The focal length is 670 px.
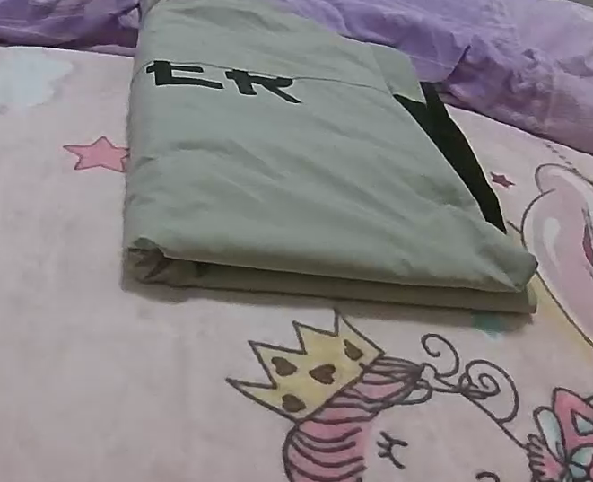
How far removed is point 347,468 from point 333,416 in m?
0.03

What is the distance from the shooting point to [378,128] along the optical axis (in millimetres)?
509

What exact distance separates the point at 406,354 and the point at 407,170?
146 millimetres

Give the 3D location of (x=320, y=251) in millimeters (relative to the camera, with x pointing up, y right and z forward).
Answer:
(-6, 14, 379)

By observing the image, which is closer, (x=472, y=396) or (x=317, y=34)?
(x=472, y=396)

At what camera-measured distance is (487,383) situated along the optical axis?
0.38 metres

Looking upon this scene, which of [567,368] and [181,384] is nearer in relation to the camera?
[181,384]

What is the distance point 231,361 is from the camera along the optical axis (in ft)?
1.10

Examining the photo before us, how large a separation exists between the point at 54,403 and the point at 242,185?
0.17 metres

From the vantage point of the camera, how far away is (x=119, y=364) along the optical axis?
312 millimetres

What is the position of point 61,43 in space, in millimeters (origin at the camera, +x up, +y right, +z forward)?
(203, -226, 616)

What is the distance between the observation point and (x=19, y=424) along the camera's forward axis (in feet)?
0.87

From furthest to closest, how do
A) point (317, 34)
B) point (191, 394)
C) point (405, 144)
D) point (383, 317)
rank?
point (317, 34) → point (405, 144) → point (383, 317) → point (191, 394)

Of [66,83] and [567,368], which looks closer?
[567,368]

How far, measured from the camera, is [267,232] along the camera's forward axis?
1.233ft

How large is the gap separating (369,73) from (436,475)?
1.232ft

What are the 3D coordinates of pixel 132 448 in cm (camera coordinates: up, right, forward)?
(-9.0, -7.1, 27.4)

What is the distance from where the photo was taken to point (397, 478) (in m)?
0.30

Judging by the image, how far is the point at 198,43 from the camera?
0.54m

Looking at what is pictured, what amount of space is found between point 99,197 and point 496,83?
0.51 meters

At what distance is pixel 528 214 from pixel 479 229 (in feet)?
0.48

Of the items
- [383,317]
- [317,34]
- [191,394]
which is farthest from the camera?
[317,34]

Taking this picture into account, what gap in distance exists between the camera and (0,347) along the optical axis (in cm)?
29.6
